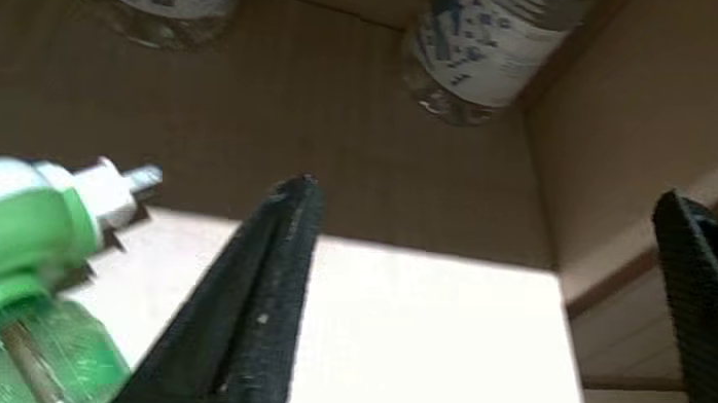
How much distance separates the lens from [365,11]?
14.69 inches

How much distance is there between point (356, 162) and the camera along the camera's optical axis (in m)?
0.32

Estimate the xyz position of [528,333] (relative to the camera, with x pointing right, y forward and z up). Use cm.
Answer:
(8.0, 30.5, -6.3)

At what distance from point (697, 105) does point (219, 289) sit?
25.6cm

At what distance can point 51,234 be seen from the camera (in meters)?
0.21

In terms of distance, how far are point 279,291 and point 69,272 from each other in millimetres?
181

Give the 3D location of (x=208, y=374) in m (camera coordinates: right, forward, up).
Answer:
(-0.018, 0.080, -0.021)

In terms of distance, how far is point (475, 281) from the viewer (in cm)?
31.1

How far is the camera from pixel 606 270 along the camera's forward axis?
0.31 meters

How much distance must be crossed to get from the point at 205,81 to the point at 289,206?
8.91 inches

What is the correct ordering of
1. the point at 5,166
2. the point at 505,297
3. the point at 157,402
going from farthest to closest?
the point at 505,297 → the point at 5,166 → the point at 157,402

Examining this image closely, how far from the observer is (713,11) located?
27.7 centimetres

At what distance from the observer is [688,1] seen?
0.29m

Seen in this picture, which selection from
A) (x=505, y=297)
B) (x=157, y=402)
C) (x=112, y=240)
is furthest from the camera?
(x=505, y=297)

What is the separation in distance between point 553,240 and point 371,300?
12.0 cm

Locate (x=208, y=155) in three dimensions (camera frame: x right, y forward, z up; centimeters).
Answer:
(-6.4, 29.6, 1.9)

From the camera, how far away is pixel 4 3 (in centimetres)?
30.1

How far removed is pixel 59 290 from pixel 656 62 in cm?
27.3

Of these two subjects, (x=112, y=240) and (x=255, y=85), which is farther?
(x=255, y=85)

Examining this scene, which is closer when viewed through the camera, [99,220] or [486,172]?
[99,220]

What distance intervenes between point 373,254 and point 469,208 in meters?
0.06

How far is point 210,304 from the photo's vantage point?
0.09 metres

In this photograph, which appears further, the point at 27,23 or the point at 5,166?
the point at 27,23
